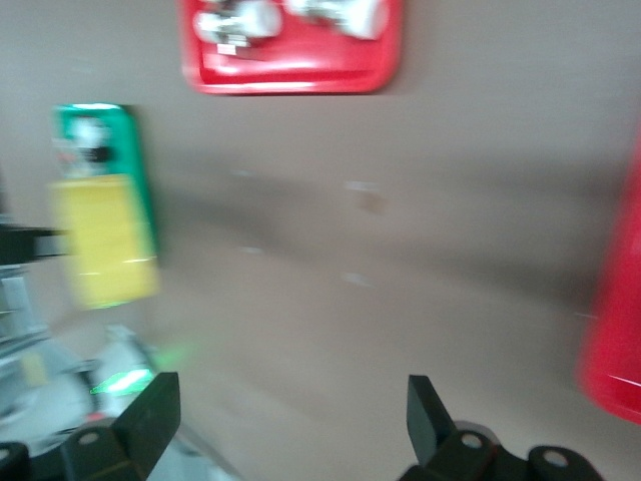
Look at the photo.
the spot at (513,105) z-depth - 37.6 cm
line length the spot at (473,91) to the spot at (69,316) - 140.2 cm
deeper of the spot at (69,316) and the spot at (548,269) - The spot at (69,316)
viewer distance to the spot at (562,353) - 41.2 cm
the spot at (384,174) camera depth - 47.7 cm
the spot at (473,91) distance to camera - 39.4 cm
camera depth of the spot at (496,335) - 45.1 cm
